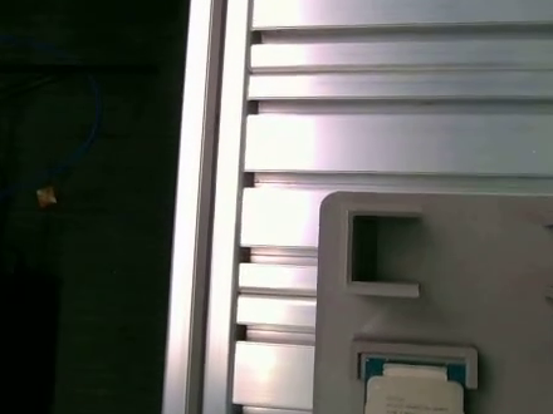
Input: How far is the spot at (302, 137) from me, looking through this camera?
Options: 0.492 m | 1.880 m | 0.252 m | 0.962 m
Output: 0.252 m
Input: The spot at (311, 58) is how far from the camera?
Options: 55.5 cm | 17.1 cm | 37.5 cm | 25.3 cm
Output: 25.3 cm
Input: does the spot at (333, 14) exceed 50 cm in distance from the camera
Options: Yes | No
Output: No
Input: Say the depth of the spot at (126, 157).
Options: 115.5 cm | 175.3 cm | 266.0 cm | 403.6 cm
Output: 115.5 cm
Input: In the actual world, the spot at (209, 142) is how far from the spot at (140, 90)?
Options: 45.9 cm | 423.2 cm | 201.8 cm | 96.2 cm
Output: 96.2 cm
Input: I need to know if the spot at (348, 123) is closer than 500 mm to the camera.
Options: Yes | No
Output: Yes
